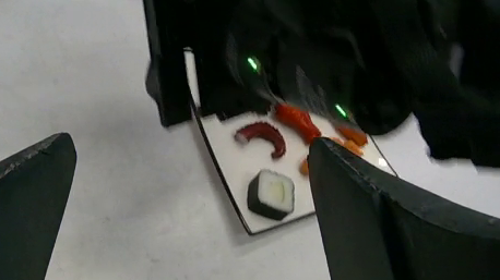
To reach the sushi cube at (272, 191), the hand has to go right.
The gripper's remaining advance to be level with the sushi cube at (272, 191) is 116 mm.
